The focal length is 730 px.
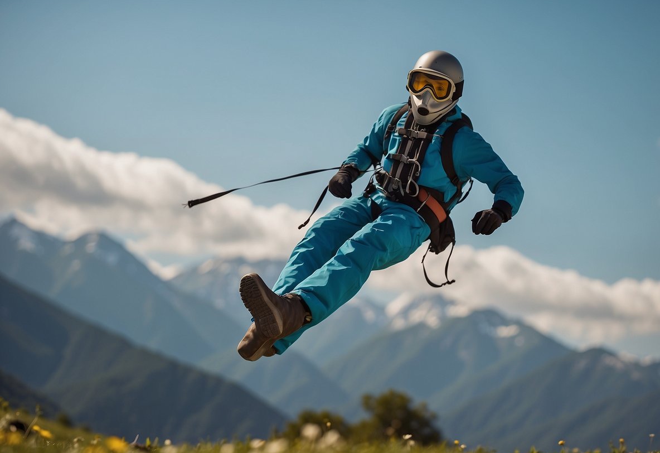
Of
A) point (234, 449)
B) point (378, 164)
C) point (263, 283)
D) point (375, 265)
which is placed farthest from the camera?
point (378, 164)

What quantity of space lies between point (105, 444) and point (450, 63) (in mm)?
5529

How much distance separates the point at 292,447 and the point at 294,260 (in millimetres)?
3541

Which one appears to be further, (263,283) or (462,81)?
(462,81)

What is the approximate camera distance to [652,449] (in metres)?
6.53

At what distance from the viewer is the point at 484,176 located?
791 centimetres

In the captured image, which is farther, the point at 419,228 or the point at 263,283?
the point at 419,228

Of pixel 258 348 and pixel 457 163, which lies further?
pixel 457 163

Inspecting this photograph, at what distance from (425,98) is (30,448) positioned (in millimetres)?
5695

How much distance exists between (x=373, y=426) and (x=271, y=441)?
76861mm

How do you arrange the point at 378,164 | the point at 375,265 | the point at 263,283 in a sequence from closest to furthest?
1. the point at 263,283
2. the point at 375,265
3. the point at 378,164

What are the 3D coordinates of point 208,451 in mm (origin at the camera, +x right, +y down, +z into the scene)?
(-651, 1202, 3922)

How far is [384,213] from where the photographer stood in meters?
7.72

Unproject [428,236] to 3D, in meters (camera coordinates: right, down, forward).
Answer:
(1.08, 0.11, 8.06)

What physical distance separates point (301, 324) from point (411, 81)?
10.9 ft

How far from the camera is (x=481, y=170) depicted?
7897 mm

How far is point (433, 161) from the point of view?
7.96 m

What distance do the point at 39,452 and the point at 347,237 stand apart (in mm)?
4745

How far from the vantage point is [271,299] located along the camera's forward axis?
611 cm

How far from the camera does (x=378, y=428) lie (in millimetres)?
78740

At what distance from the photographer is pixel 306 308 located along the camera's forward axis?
6.59 m

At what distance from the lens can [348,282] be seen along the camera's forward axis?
6.87 m

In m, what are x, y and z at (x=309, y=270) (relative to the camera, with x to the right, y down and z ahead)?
(-0.21, 0.45, 7.45)
